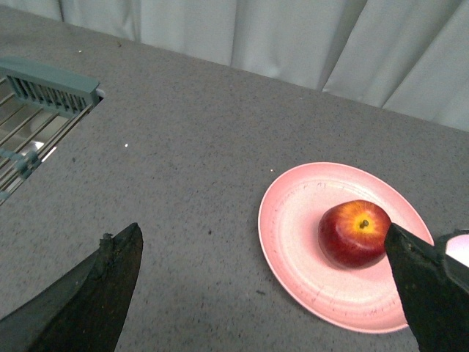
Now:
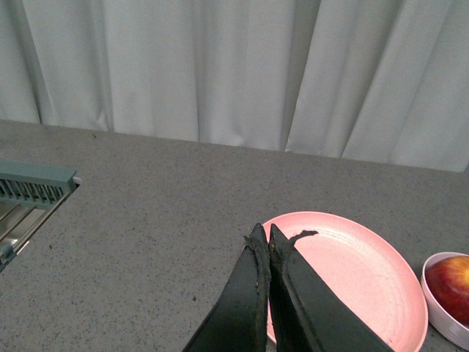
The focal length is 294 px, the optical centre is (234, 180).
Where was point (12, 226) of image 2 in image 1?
[37, 131]
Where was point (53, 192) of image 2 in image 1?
[76, 102]
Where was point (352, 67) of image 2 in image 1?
[428, 0]
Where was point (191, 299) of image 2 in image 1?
[207, 232]
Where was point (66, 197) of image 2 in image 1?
[89, 109]
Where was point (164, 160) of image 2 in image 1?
[192, 82]
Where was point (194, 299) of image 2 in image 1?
[210, 232]
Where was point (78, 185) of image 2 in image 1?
[101, 98]
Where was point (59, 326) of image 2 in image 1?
[82, 238]
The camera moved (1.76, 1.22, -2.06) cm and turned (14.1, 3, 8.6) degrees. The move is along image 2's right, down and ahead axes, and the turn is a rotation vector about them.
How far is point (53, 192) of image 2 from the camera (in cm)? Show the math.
In image 1: (76, 102)
Lens distortion: small
Corrected for the turn = (76, 102) rotated by (-14.1, -3, -8.6) degrees = (55, 200)
Shift in y = 200 − 192 = 8 px, too small to triangulate
Depth by eye ≈ 57.1 cm
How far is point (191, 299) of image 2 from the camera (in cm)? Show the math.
In image 1: (207, 232)
Lens distortion: small
Corrected for the turn = (207, 232) rotated by (-14.1, -3, -8.6) degrees = (203, 317)
Shift in y = 317 − 299 = 18 px
Pixels from centre = 317 − 180 = 137 px
Depth = (focal length × move down − pixels from centre × move ahead) / shift = (294 × 1.22 − 137 × (-2.06)) / 18 = (358.68 − (-282.22)) / 18 = 640.9 / 18 = 35.6 cm
